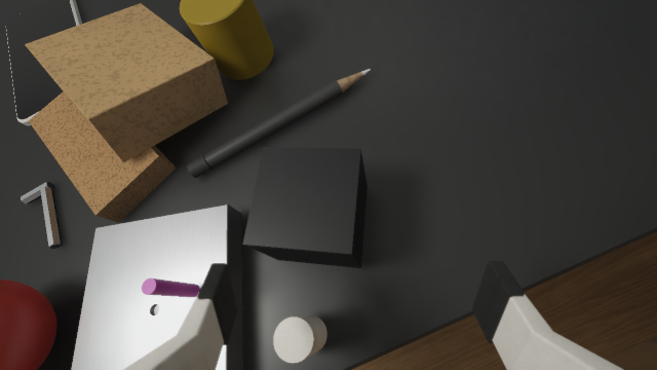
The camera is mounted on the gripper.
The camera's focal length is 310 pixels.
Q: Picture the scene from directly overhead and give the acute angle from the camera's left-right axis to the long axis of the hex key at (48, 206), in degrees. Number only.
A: 61
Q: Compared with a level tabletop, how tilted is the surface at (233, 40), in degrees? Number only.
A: 90
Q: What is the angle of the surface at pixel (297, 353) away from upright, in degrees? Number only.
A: 90
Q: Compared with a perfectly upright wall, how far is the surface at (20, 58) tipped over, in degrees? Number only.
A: 90
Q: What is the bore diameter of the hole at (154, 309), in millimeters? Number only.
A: 6
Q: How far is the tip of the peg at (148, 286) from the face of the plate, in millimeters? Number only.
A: 36
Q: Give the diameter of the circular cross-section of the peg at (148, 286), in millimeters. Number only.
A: 7
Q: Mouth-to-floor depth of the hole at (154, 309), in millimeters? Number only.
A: 4
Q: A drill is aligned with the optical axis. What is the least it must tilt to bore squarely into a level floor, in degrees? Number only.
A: 24
